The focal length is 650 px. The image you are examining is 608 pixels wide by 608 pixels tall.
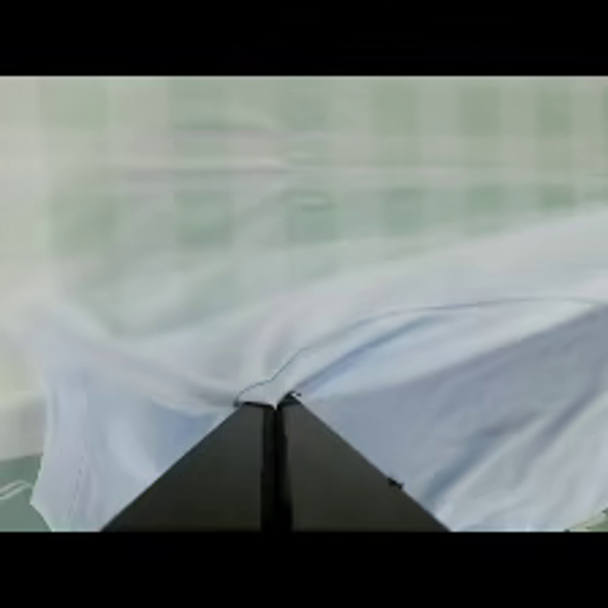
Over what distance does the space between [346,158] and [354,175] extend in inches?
0.51

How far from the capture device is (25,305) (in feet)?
1.267

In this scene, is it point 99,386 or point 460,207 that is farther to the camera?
point 460,207

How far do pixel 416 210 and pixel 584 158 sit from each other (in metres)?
0.181

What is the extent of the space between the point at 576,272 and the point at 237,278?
30.7cm

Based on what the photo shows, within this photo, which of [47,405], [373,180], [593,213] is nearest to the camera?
[47,405]

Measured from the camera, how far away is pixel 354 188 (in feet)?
1.553

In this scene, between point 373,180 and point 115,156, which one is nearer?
point 115,156

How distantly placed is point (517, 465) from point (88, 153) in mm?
416

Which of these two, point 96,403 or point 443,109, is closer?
point 96,403

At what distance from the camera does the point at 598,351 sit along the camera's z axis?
1.883ft

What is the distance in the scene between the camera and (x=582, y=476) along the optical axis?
0.570 metres

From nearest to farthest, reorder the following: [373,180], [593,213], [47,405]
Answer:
[47,405]
[373,180]
[593,213]

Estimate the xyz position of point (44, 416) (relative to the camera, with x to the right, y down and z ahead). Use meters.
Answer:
(-0.143, 0.061, 0.391)

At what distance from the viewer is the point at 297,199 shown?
0.456 meters

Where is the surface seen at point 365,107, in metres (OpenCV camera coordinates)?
(0.060, -0.152, 0.477)

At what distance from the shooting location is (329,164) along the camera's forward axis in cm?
46.6

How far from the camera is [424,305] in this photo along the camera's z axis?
1.639ft

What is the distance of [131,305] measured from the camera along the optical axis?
41.1cm

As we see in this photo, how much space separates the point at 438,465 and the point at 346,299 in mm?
162

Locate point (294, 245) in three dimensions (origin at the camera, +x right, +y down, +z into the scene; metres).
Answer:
(0.008, -0.048, 0.455)

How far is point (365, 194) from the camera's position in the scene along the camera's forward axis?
477mm

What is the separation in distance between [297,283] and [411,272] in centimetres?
9.5
